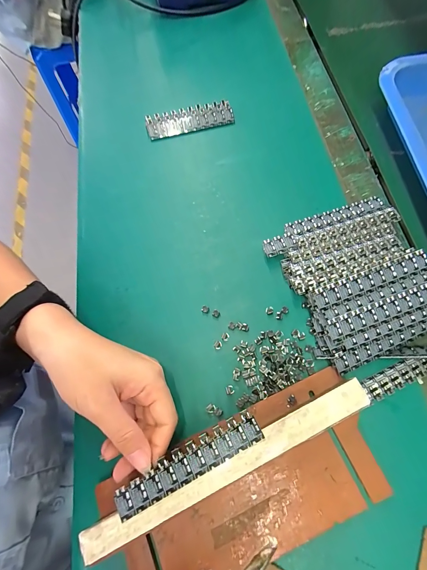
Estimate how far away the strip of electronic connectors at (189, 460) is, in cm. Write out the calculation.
Endpoints: (115, 506), (256, 422)
Real size ~ 11.5 cm
Size in pixels = sqrt((256 - 115)**2 + (506 - 422)**2) = 164 px
Focal length ~ 290 px
Depth = focal length * real size / size in pixels = 290 * 11.5 / 164 = 20.3 cm
